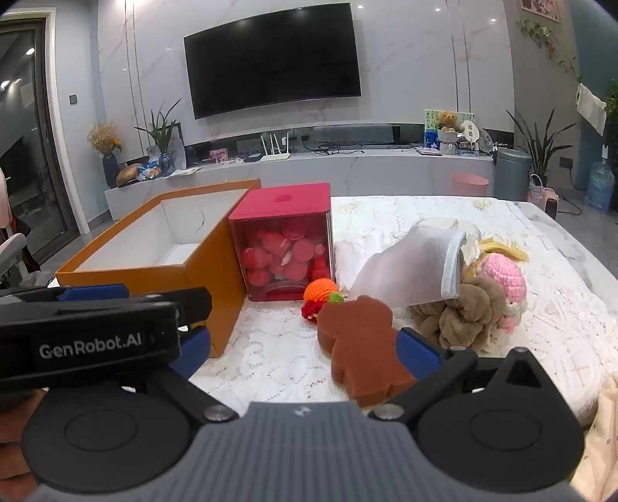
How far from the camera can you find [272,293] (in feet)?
1.20

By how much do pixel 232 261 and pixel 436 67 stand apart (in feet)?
6.44

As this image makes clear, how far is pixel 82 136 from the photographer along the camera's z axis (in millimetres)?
1854

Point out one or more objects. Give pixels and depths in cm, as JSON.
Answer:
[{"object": "brown bear-shaped sponge", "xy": [363, 344], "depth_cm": 24.3}, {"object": "white cloth", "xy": [410, 263], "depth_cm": 28.1}, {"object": "pink knit toy", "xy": [506, 278], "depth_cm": 21.5}, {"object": "brown knotted plush", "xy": [464, 313], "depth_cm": 21.3}, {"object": "open orange box", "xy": [205, 278], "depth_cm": 26.6}, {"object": "red cube", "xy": [286, 247], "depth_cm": 33.3}]

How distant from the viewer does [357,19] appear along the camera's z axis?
137.7 centimetres

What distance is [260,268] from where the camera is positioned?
352mm

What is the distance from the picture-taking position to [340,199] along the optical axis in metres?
0.68

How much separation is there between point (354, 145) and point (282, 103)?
58.1 cm

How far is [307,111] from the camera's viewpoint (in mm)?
1795

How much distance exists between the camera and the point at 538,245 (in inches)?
15.67

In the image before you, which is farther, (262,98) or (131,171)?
(131,171)

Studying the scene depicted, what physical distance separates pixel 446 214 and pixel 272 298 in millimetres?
408

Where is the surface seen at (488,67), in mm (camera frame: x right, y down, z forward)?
(1267, -1342, 1360)

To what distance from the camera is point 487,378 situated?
0.251ft

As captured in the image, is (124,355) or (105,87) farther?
(105,87)

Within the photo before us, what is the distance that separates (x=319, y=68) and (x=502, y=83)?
4.293 feet

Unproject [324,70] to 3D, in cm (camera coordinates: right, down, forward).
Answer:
(12.1, -120.3, 154.0)

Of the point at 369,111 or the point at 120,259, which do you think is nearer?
the point at 120,259
